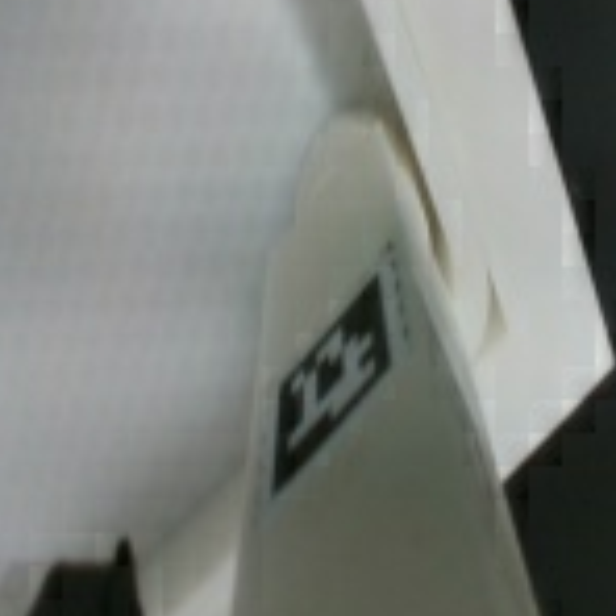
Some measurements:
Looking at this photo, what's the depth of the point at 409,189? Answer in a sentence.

The point at 409,189 appears at a camera distance of 16 cm.

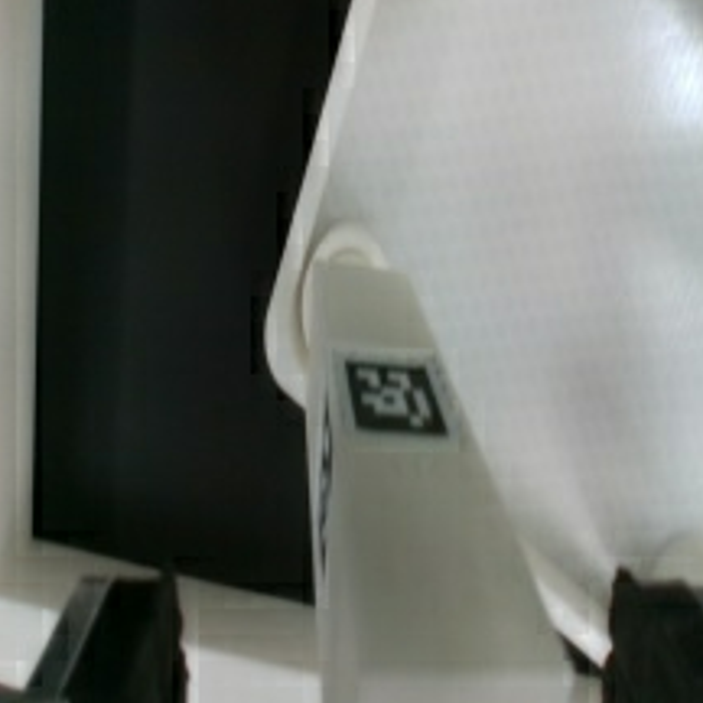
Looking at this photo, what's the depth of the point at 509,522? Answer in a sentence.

The point at 509,522 appears at a camera distance of 9 cm.

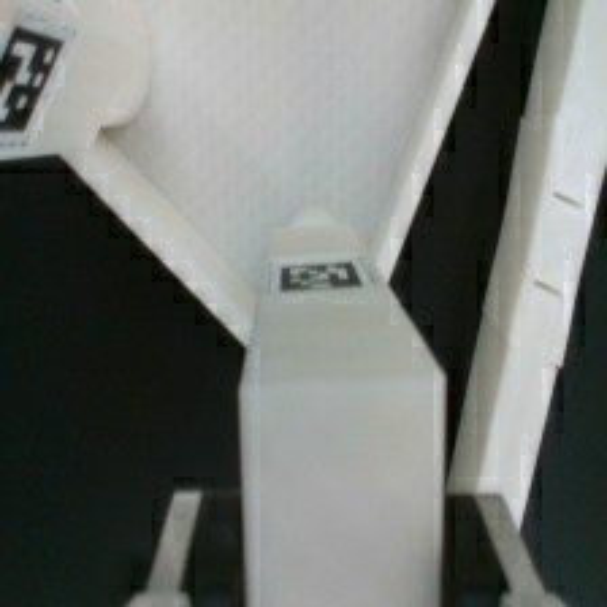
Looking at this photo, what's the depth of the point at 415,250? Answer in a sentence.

The point at 415,250 appears at a camera distance of 19 cm.

